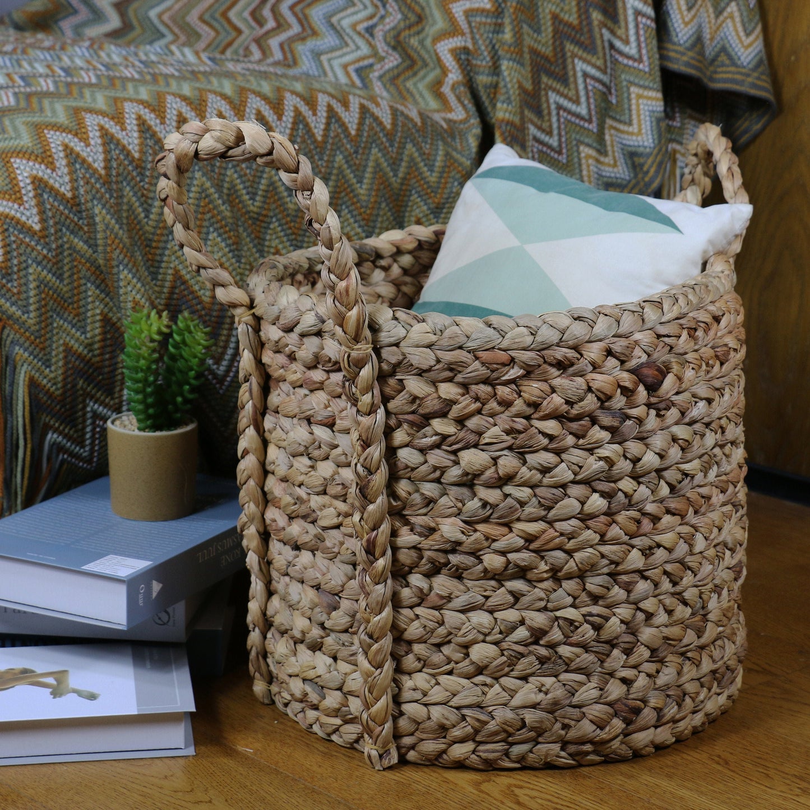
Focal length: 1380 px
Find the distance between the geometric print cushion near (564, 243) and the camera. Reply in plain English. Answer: Seen from the camera, the geometric print cushion near (564, 243) lies at a depth of 122.5 cm.
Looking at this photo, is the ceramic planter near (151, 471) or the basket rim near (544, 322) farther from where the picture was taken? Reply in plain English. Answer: Measured from the camera, the farther of the ceramic planter near (151, 471) and the basket rim near (544, 322) is the ceramic planter.
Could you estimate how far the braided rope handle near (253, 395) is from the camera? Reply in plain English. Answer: The braided rope handle near (253, 395) has a depth from the camera of 114.6 cm.
